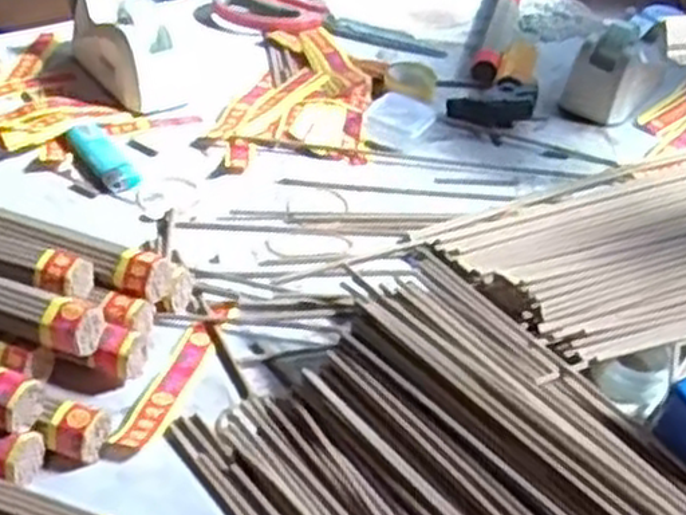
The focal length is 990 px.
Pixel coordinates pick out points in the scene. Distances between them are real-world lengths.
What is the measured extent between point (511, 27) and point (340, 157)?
26.9 cm

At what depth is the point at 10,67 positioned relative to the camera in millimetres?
781

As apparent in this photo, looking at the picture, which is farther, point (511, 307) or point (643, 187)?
point (643, 187)

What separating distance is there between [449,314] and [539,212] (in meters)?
0.156

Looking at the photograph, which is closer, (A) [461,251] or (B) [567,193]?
(A) [461,251]

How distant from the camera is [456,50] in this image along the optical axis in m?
0.862

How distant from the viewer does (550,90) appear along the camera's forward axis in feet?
2.735

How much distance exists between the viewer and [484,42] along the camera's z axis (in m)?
0.852

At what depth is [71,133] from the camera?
695 mm

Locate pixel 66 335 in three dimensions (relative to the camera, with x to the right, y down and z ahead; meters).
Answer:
(-0.136, 0.039, 0.496)

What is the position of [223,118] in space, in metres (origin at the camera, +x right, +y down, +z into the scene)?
(-0.089, -0.104, 0.749)

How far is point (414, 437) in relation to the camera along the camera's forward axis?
48.3 centimetres

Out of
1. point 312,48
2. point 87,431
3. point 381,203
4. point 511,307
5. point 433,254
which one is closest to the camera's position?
point 87,431

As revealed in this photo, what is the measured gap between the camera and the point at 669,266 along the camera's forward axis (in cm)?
60.2

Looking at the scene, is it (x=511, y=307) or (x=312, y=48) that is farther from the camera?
(x=312, y=48)

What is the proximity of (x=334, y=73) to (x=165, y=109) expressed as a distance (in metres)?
0.135

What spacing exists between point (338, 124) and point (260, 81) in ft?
0.294

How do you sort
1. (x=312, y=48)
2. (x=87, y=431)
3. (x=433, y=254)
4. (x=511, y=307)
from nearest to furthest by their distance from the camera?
1. (x=87, y=431)
2. (x=511, y=307)
3. (x=433, y=254)
4. (x=312, y=48)

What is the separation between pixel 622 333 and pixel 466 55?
0.379m

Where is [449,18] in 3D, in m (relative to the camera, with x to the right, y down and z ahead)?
(0.099, -0.223, 0.923)

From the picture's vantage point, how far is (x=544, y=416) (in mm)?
482

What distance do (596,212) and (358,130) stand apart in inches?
7.34

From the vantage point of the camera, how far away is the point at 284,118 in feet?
2.435
